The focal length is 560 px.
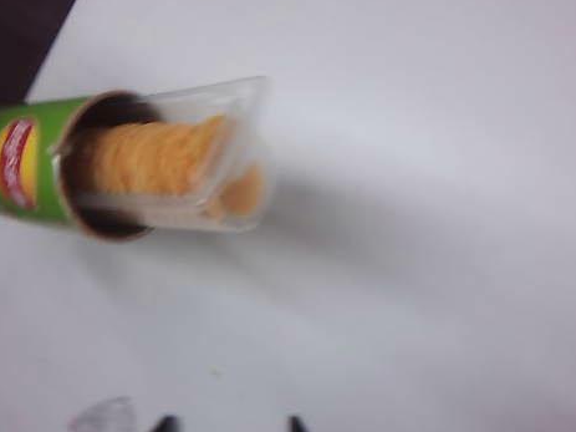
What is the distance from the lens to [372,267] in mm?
296

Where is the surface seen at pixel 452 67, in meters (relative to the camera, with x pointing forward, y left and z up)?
(0.304, -0.088, 0.080)

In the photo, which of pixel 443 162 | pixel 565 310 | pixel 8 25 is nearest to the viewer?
pixel 565 310

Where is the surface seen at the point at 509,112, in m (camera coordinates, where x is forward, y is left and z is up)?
(0.278, -0.108, 0.051)

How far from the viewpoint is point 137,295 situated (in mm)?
392

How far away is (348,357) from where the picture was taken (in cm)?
28.9

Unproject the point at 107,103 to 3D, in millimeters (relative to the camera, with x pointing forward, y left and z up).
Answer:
(256, 82, 51)

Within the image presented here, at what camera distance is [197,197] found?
0.680 feet

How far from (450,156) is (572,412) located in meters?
0.128

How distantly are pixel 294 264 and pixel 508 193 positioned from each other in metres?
0.121

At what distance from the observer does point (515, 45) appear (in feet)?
0.939

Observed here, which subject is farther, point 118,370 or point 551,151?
point 118,370

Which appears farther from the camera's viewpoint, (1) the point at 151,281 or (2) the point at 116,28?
(2) the point at 116,28

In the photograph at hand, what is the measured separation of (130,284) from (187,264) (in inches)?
2.16

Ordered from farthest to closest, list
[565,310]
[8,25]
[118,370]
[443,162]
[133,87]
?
[8,25] > [133,87] > [118,370] > [443,162] > [565,310]

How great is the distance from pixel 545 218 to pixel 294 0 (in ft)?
0.757

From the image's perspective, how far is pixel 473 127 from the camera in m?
0.286

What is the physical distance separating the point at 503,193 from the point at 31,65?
6.647ft

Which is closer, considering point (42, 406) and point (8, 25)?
point (42, 406)

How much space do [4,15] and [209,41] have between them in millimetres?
2128

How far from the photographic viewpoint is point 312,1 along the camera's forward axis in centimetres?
37.9

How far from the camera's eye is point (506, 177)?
269 millimetres

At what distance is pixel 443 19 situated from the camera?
31.6 cm
